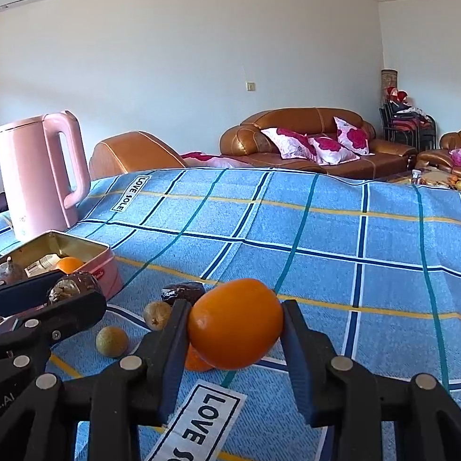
How much jaw opening does the orange @ (236, 319) require? A rough figure will do.
around 4cm
